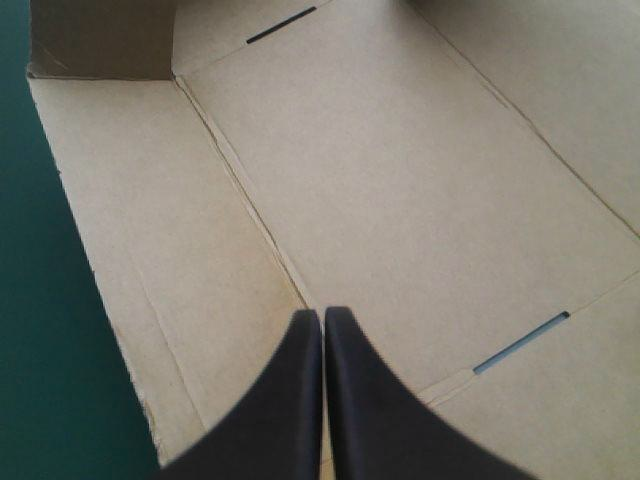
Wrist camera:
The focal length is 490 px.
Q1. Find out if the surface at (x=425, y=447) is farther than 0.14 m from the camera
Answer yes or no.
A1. No.

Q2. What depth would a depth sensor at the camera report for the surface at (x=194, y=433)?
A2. Approximately 0.214 m.

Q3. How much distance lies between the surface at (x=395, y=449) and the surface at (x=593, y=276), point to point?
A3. Around 0.230 m, point to point.

